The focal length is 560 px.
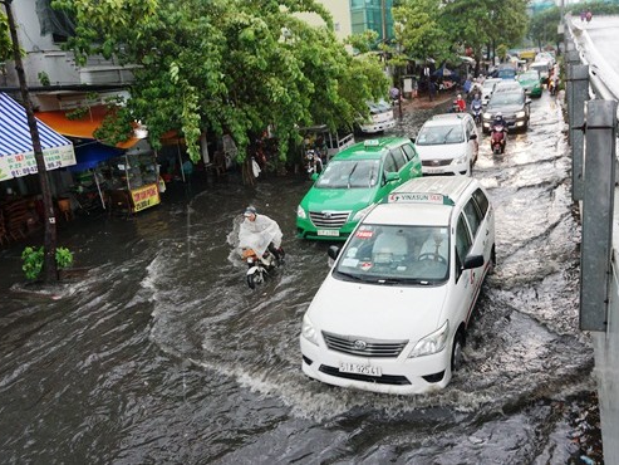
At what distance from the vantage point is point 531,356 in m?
6.79

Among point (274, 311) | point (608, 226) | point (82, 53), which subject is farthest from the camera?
point (82, 53)

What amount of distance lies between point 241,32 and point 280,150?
335cm

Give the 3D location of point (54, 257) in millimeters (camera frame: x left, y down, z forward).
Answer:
(4882, 470, 10986)

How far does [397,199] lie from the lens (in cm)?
822

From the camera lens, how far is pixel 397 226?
24.5ft

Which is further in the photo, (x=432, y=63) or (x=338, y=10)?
(x=432, y=63)

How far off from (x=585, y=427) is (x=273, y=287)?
5.78 meters

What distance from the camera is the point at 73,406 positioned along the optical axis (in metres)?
7.00

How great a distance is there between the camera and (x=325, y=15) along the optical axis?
16.8 m

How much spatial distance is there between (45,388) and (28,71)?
10.3m

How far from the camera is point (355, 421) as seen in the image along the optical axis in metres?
5.94

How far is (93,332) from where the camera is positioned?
8963mm

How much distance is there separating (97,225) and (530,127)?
17563 mm

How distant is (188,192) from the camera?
18.2 meters

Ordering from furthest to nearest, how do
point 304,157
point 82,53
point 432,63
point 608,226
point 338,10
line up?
point 432,63 → point 338,10 → point 304,157 → point 82,53 → point 608,226

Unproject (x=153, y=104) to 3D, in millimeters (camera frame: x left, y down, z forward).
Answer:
(3853, -3165, 14054)

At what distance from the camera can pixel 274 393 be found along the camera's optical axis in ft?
21.9

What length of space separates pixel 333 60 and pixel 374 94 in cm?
428

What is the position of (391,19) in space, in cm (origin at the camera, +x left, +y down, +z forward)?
(-649, -1689, 4378)

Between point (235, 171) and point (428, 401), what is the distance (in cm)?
1577

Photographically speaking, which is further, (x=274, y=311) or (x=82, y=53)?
(x=82, y=53)

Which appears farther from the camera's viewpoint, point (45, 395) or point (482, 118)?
point (482, 118)
